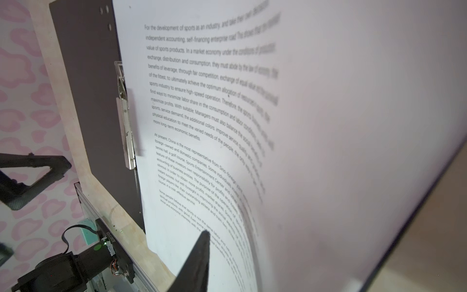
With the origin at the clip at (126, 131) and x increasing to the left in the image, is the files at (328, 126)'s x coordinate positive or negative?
negative
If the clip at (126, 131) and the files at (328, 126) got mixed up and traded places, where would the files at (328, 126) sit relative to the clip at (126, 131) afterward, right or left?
left
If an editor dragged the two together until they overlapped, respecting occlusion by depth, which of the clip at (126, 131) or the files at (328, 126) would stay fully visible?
the files
